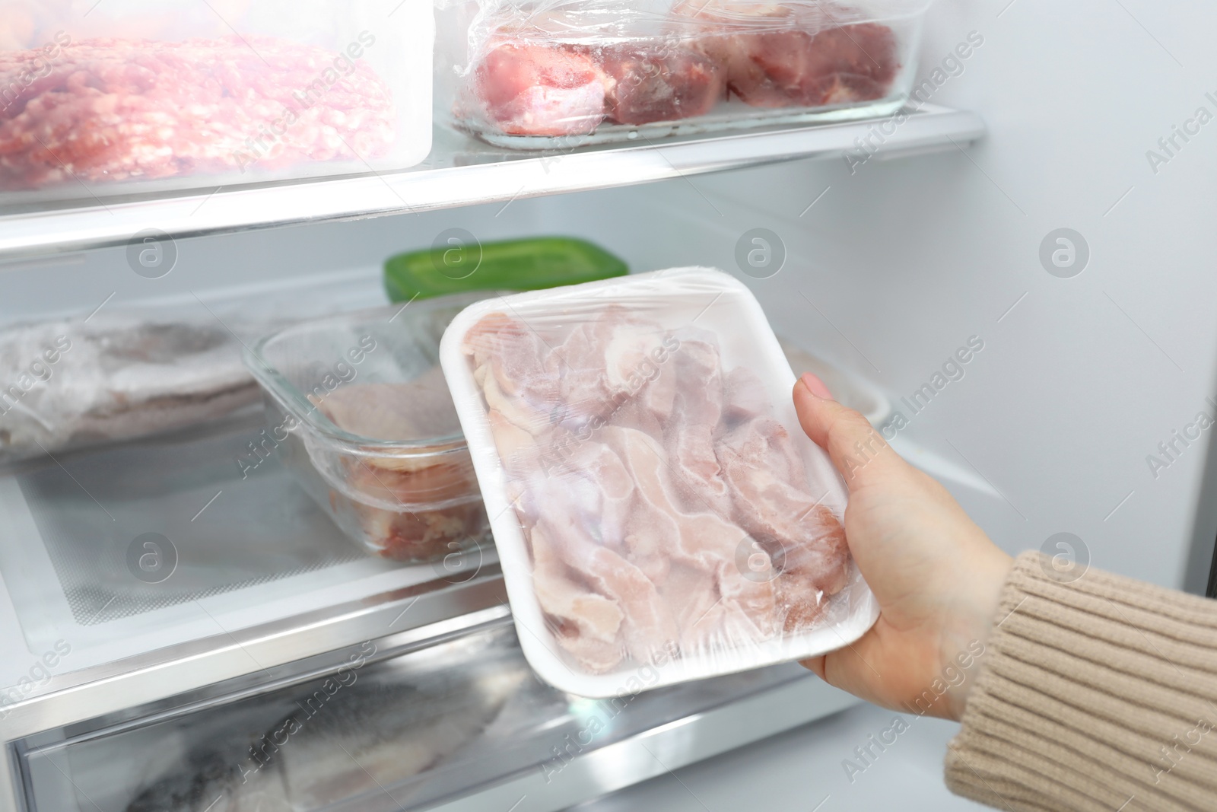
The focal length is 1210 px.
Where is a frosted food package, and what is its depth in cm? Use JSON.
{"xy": [652, 483], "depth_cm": 51.4}
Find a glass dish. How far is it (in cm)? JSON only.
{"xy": [374, 426], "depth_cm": 57.9}
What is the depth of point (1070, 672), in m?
0.478
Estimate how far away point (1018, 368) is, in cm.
62.1
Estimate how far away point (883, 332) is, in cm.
69.8
